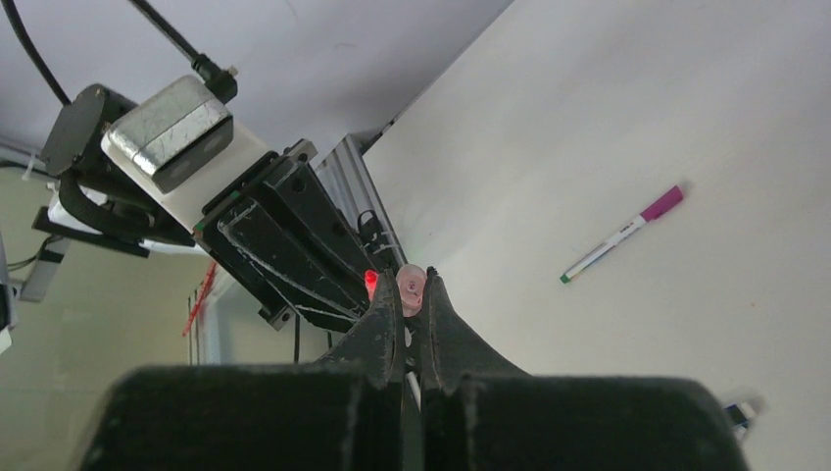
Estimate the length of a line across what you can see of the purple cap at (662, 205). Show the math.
Actual size ≈ 4.0 cm
Edges: (645, 219), (680, 191)
Size in the image = sqrt((680 - 645)^2 + (219 - 191)^2) = 45 px
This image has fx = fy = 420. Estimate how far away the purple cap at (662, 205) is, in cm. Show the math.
Distance = focal length * actual size / size in the image = 420 * 4.0 / 45 = 37.3 cm
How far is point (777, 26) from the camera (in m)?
0.39
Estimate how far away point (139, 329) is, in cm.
101.5
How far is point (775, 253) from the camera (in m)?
0.34
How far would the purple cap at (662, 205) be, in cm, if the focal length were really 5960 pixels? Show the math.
Distance = focal length * actual size / size in the image = 5960 * 4.0 / 45 = 529.8 cm
